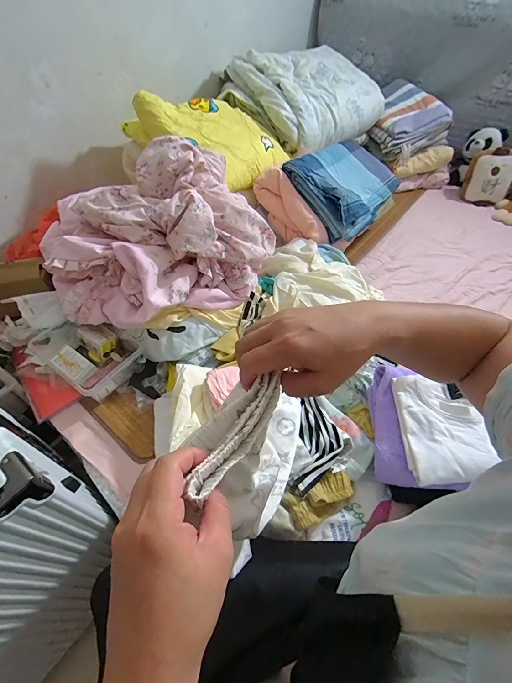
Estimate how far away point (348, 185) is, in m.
0.915
